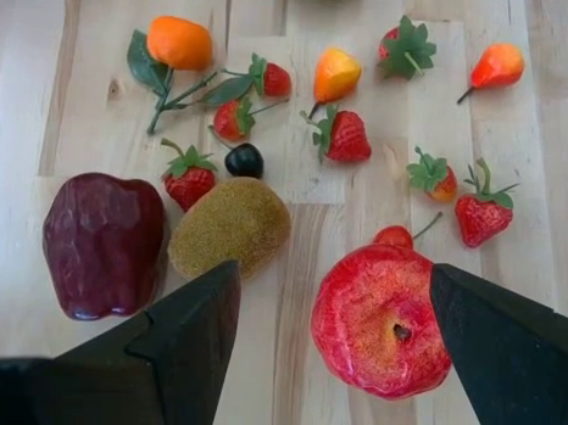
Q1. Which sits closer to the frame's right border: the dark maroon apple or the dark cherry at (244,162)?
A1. the dark cherry

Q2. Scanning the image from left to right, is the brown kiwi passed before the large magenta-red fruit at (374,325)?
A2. yes

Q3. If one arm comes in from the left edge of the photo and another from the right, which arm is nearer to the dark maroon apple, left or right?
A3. left

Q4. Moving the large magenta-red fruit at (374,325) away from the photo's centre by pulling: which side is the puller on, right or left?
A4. right

